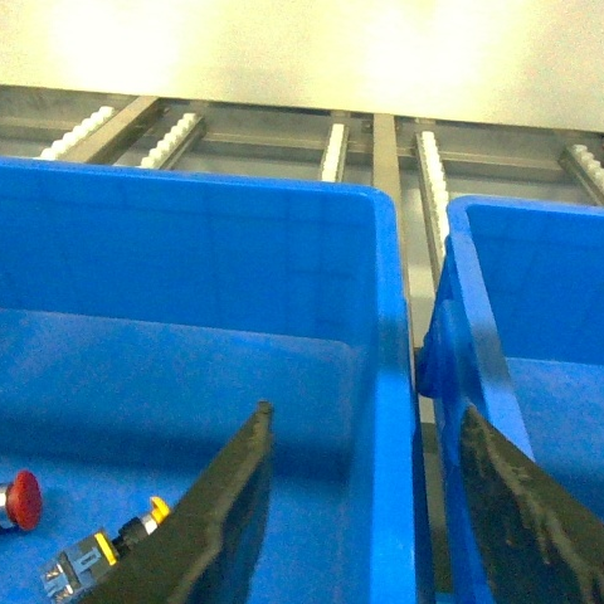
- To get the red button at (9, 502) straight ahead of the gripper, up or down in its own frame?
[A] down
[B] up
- [A]
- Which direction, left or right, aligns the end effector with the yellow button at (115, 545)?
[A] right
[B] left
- [B]
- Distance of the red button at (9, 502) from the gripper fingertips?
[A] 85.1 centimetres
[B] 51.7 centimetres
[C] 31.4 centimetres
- [C]
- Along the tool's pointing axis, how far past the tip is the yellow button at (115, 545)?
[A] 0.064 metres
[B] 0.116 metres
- [B]
